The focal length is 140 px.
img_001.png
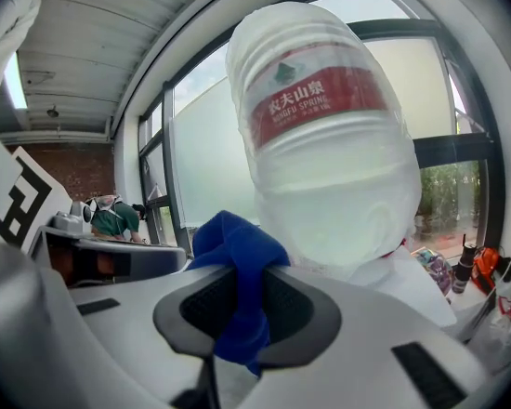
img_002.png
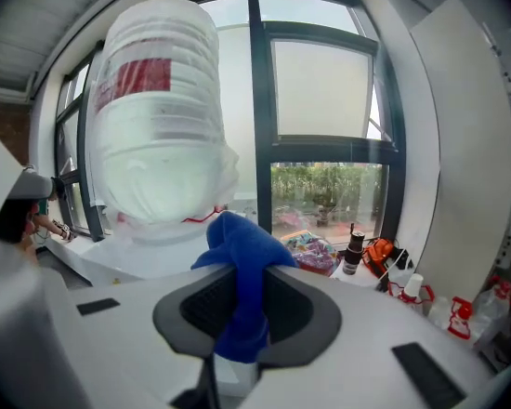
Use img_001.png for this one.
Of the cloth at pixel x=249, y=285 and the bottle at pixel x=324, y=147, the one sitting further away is the bottle.
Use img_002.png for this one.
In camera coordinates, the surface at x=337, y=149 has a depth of 67.8 centimeters.
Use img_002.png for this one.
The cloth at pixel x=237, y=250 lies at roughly 9.9 centimeters from the camera.
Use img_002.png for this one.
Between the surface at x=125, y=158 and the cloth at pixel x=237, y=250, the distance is 18.0 centimeters.
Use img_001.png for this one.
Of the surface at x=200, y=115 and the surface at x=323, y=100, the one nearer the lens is the surface at x=323, y=100.
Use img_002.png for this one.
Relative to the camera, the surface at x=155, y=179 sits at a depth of 16.0 centimeters.
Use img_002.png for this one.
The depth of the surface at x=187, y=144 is 17.0 centimeters.
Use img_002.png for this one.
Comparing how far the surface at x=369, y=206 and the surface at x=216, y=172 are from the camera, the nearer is the surface at x=216, y=172.
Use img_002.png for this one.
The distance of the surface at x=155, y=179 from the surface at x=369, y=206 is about 133.1 centimeters.
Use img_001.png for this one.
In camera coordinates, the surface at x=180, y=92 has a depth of 125.2 centimeters.
